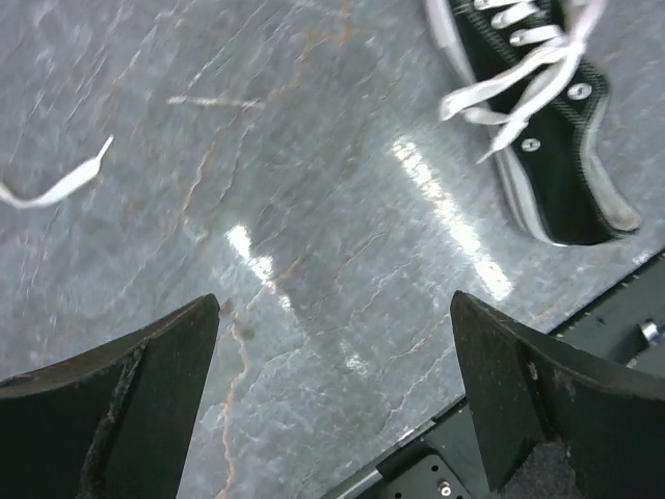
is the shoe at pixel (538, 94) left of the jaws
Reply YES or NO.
NO
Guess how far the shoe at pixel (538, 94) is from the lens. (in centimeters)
about 25.7 centimeters
